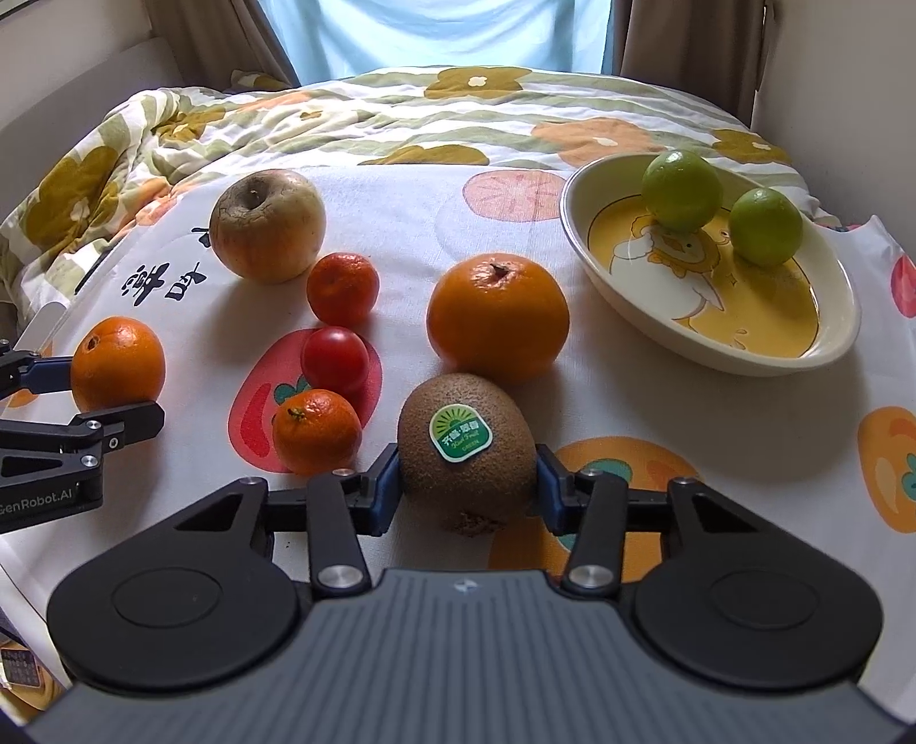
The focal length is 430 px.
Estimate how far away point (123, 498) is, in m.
0.159
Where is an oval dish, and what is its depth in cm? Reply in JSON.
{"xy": [830, 355], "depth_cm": 14.7}
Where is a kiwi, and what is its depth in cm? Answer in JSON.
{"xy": [467, 452], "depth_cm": 11.8}
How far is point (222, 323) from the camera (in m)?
0.231
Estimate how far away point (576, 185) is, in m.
0.240
